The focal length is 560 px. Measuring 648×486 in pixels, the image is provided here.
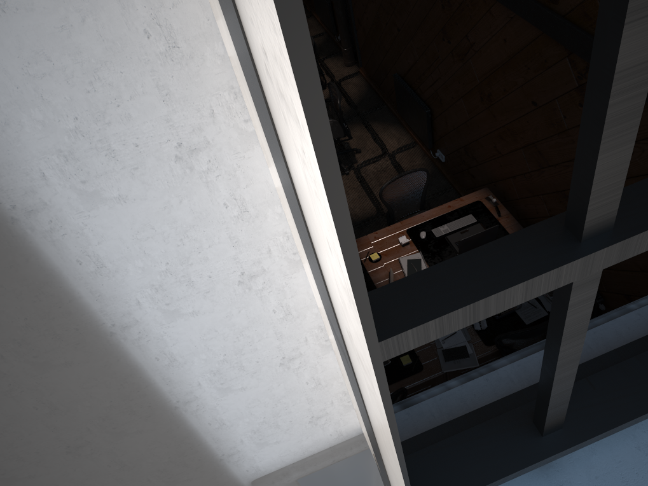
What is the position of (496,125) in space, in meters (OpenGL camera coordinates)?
(1.66, 1.12, -5.40)

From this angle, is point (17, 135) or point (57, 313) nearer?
point (17, 135)

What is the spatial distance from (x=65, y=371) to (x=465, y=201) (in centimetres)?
506

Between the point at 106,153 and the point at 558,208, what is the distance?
4.62 metres

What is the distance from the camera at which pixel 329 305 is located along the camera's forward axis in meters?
0.80

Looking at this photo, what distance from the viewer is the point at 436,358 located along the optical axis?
4.71 metres

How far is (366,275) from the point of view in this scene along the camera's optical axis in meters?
5.44

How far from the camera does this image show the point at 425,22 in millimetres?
6078

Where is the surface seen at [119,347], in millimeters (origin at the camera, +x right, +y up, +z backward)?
(-454, -231, -1253)

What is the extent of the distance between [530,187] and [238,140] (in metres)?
4.72

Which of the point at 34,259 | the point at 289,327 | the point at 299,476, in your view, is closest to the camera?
the point at 34,259

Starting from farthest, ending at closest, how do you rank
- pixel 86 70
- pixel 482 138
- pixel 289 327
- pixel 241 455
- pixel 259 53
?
pixel 482 138 > pixel 241 455 > pixel 289 327 > pixel 86 70 > pixel 259 53

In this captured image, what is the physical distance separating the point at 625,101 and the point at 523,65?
13.7 ft

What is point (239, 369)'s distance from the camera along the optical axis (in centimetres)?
145

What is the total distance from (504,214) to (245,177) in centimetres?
495

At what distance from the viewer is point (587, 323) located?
1.16 m

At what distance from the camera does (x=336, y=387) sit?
5.49ft

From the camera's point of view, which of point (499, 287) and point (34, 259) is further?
point (34, 259)

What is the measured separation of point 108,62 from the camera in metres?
0.84

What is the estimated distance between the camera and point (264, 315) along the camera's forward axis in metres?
1.34

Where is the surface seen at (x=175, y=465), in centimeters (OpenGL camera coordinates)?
(-44, -66, -167)

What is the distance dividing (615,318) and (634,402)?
1.82ft

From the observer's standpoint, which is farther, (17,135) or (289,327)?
(289,327)
